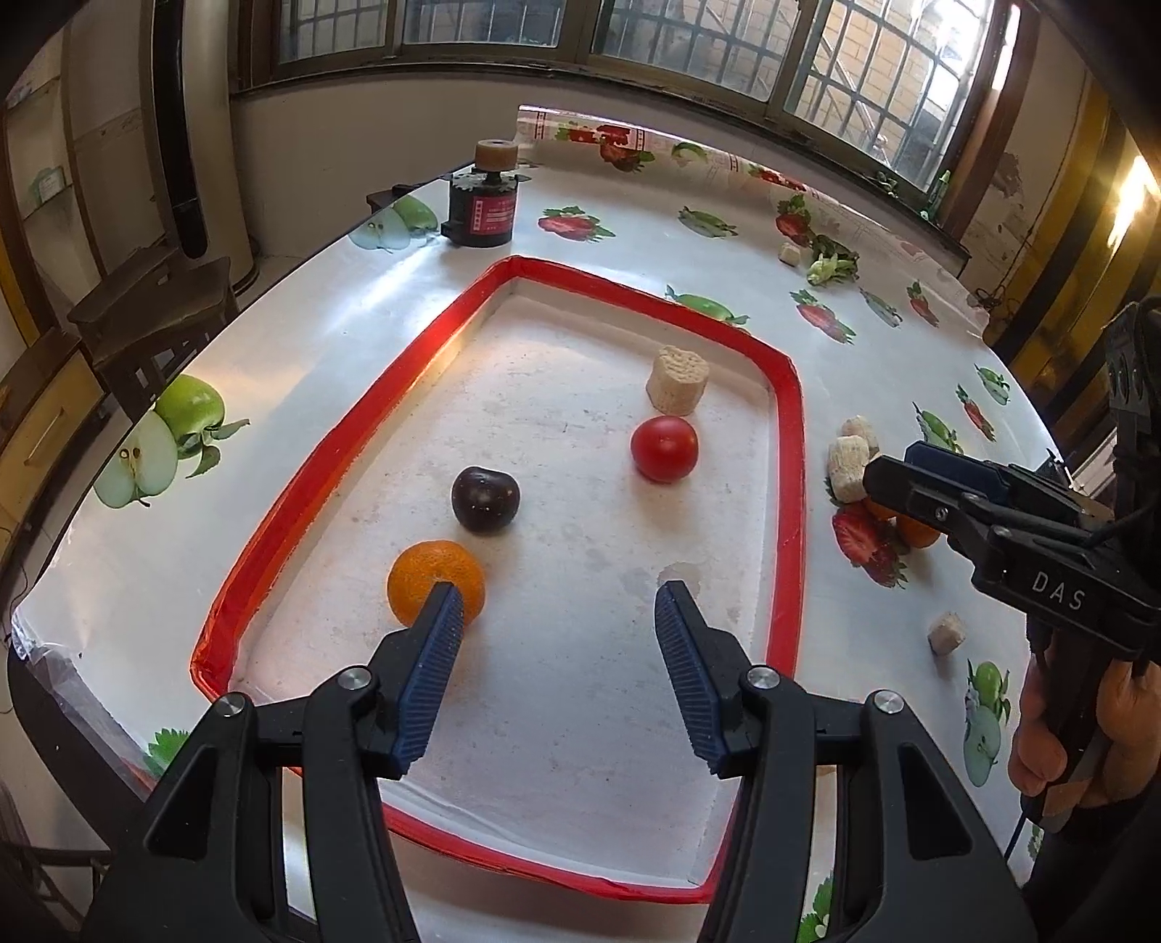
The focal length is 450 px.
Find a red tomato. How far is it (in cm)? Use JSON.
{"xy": [662, 447], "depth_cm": 20.0}
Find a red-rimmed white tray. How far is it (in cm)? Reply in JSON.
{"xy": [562, 771], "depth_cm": 13.6}
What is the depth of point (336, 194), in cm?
131.1
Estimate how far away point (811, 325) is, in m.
0.36
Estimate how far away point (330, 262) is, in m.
0.27
